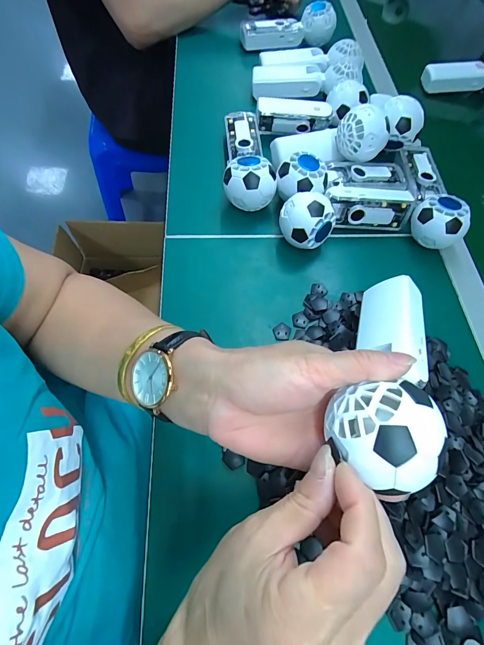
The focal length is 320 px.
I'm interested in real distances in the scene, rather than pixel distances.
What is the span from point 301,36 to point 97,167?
37.80 inches

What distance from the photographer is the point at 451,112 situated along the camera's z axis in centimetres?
59.3

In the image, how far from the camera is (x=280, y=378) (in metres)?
0.168

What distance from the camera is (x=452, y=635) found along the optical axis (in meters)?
0.237

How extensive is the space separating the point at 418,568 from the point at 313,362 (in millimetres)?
205

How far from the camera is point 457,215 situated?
34.5cm

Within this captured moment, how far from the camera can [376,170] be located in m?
0.405

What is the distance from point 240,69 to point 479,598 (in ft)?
2.506

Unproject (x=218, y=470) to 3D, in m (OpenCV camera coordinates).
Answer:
(-0.020, 0.130, 0.288)

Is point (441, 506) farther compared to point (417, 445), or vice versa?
point (441, 506)

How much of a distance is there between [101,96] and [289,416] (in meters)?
0.911

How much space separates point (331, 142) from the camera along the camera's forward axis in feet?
1.395

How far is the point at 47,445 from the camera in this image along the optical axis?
20.6cm

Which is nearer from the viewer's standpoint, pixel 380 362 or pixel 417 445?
pixel 417 445

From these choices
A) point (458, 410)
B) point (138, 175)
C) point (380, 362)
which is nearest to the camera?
point (380, 362)

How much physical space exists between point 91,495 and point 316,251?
0.332m

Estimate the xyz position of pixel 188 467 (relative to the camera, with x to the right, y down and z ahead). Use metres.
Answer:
(-0.045, 0.127, 0.290)

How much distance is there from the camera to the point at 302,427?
196 millimetres

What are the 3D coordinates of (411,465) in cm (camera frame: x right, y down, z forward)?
(8.2, 6.8, 15.0)

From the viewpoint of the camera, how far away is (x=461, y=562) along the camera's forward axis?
0.251 metres

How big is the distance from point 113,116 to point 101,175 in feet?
1.859

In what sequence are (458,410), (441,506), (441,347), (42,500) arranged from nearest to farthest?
(42,500) < (441,506) < (458,410) < (441,347)

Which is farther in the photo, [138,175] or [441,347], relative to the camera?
[138,175]
